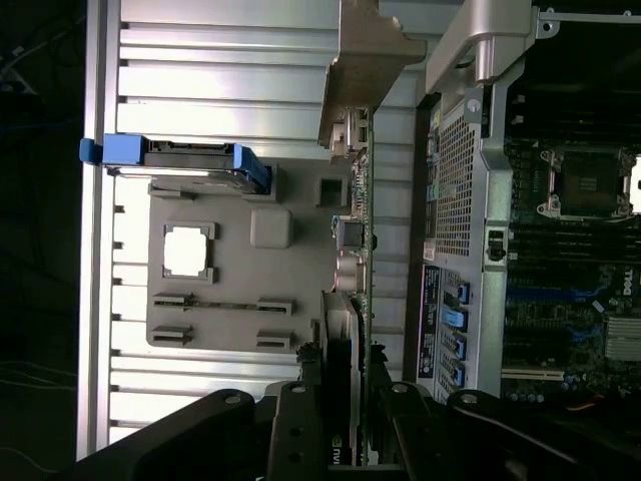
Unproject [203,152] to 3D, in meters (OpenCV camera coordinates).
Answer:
(-0.081, -0.065, 0.274)

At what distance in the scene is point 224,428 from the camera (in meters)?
0.09

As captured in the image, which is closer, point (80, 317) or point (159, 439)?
point (159, 439)

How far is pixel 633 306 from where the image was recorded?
407 millimetres

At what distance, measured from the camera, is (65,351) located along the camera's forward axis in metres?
1.31

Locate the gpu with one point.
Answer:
(358, 252)

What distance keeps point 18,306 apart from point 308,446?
160.5 cm

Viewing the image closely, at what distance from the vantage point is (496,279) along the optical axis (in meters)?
0.26

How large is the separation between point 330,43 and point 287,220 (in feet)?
0.80

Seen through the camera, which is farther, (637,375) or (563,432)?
(637,375)

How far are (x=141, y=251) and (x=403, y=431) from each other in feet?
1.35

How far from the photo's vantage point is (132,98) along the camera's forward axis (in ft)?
1.42

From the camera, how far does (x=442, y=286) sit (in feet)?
1.33

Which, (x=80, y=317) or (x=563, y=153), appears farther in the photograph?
(x=80, y=317)

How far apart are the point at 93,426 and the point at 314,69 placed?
0.47 m

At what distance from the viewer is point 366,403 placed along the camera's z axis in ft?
0.41

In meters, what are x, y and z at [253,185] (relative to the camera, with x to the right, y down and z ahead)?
(-0.058, -0.052, 0.347)

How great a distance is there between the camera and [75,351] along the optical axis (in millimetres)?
1308
